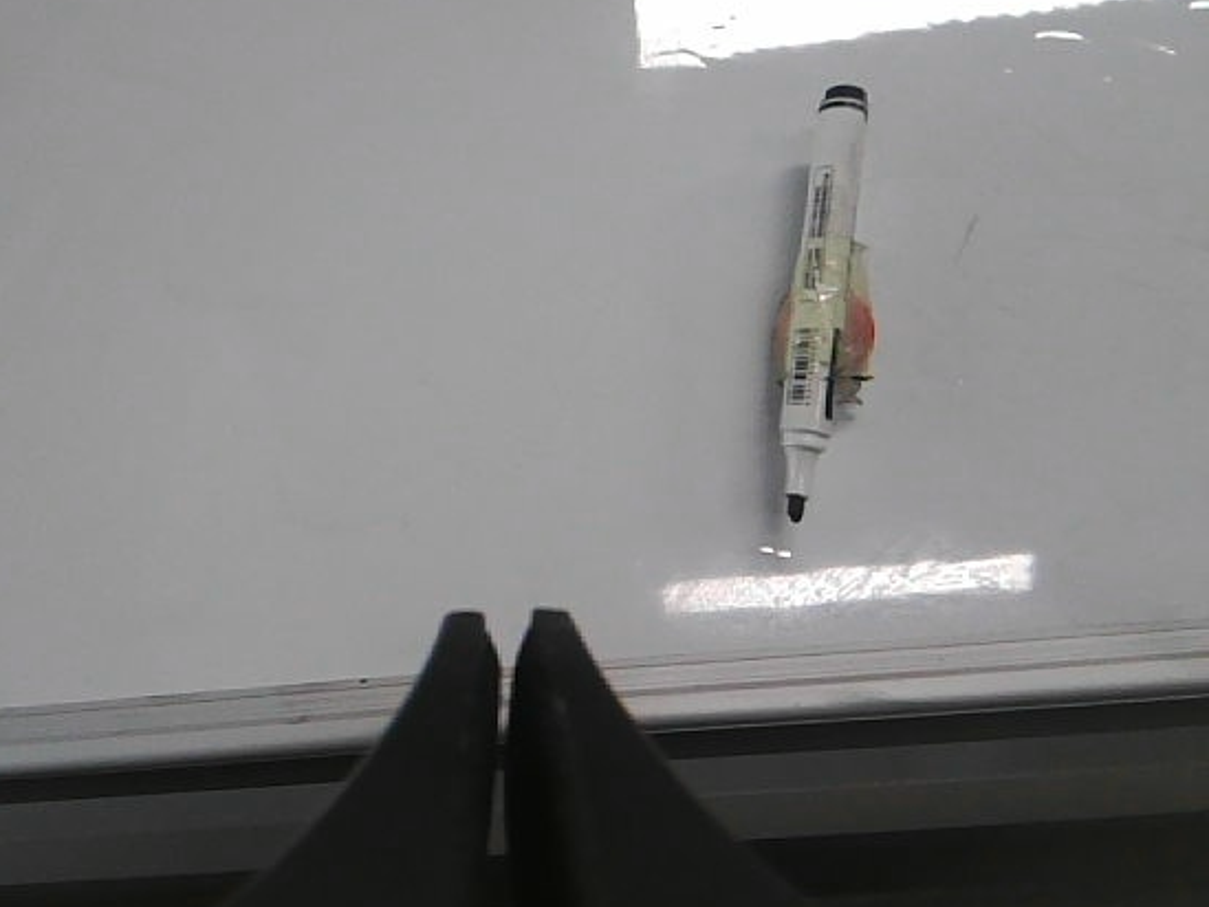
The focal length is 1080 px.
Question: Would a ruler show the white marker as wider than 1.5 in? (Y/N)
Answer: N

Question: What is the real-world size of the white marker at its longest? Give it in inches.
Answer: 5.4 in end to end.

